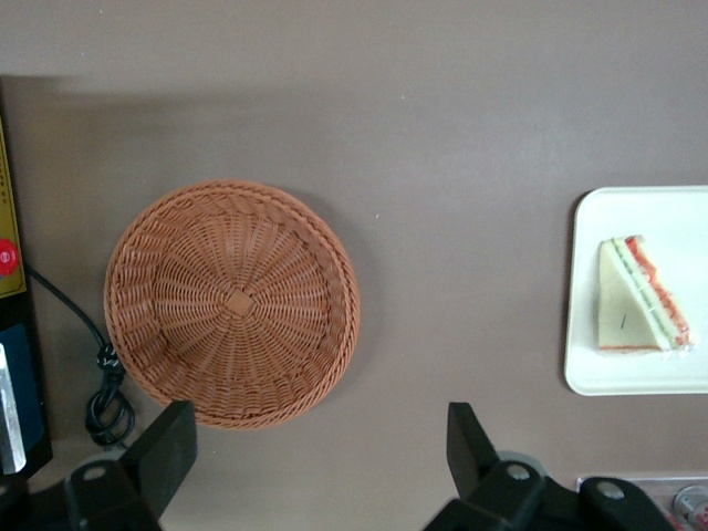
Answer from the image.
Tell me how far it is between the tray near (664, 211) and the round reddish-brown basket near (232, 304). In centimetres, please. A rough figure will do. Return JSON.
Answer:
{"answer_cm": 54}
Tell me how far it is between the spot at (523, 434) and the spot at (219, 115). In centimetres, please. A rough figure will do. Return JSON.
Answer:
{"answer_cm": 56}
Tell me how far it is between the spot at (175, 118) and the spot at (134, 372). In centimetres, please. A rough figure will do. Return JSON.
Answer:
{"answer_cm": 30}
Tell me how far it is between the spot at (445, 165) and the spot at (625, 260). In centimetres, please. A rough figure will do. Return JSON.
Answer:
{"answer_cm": 24}
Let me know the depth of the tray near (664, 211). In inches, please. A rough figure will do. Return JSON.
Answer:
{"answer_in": 21}
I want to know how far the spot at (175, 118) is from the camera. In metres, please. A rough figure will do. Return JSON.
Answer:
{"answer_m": 0.50}
